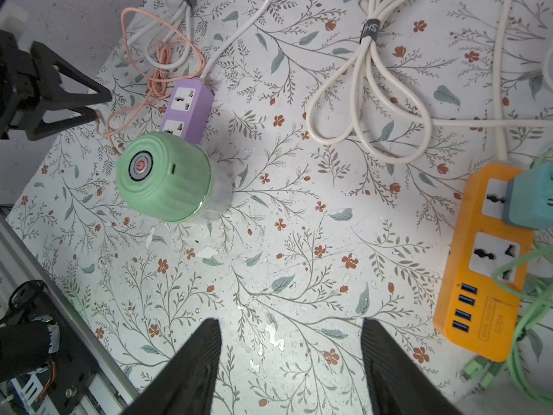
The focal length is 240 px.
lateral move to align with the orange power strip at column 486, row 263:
right by 17.3 centimeters
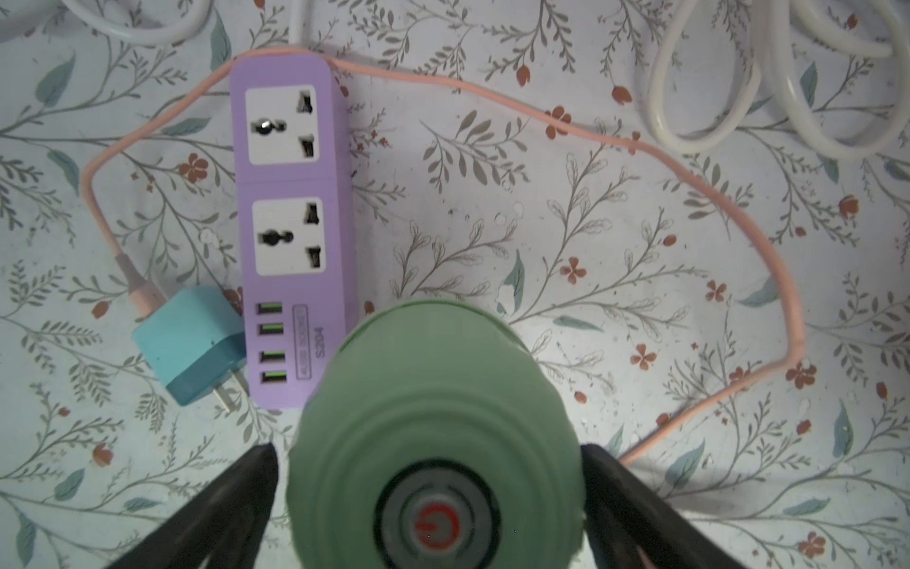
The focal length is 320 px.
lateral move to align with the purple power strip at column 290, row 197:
left by 6.6 centimeters
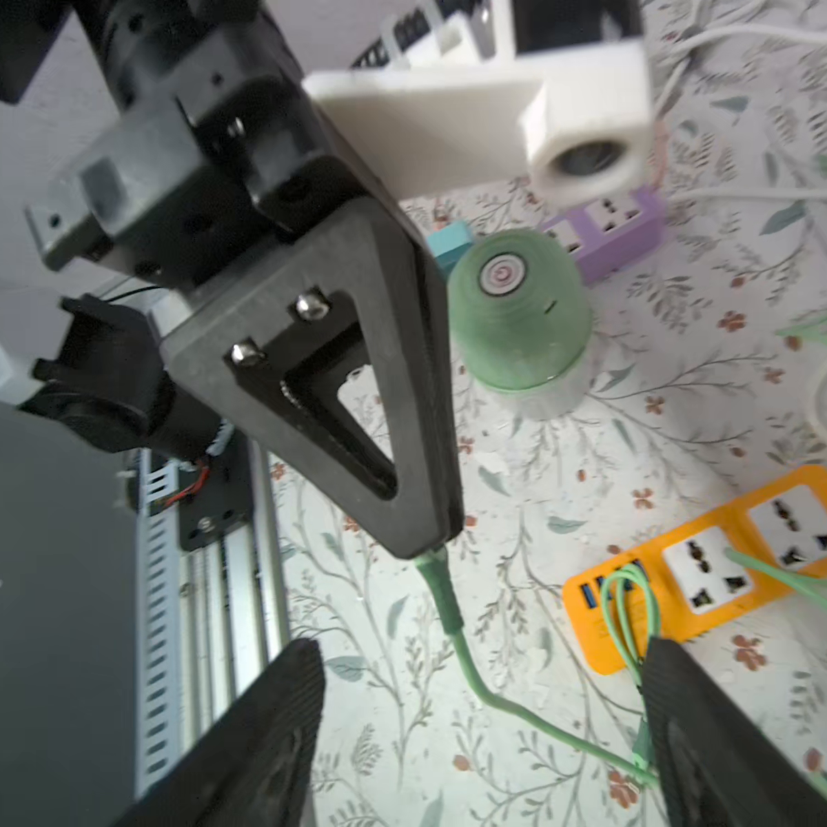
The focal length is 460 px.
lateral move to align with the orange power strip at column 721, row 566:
right by 12.6 centimeters
